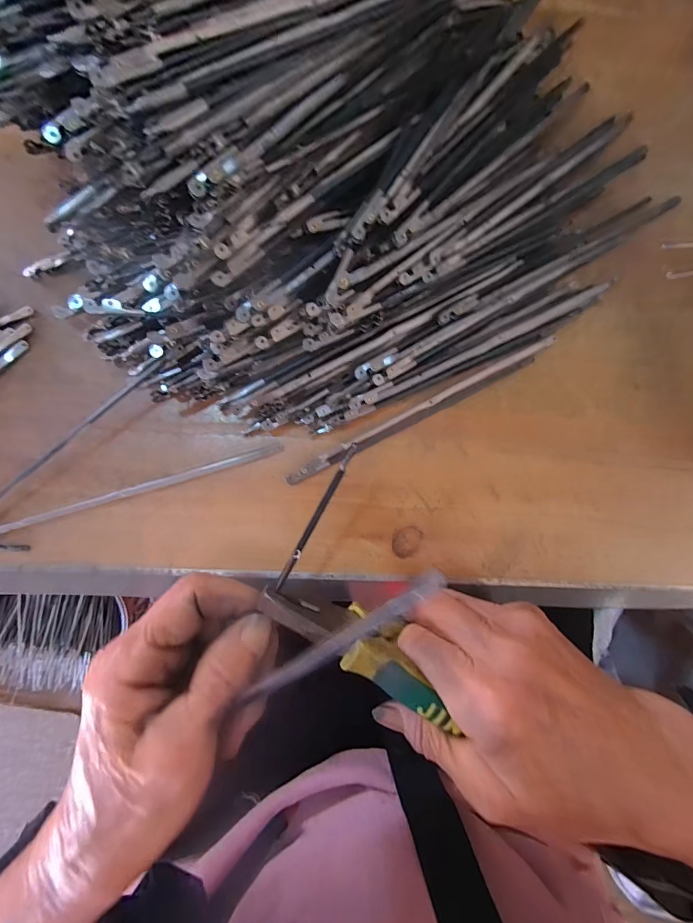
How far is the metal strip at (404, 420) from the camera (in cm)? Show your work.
Edges: (288, 483), (554, 340)
Real span: about 18.5 cm
Span in pixels = sqrt((554 - 288)^2 + (483 - 340)^2) = 302 px
Focal length: about 400 px
Depth = focal length * real span / span in pixels = 400 * 18.5 / 302 = 24.5 cm
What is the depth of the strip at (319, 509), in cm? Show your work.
Edges: (354, 445), (275, 592)
Real span: about 7.1 cm
Span in pixels = sqrt((354 - 275)^2 + (592 - 445)^2) = 167 px
Depth = focal length * real span / span in pixels = 400 * 7.1 / 167 = 17.0 cm
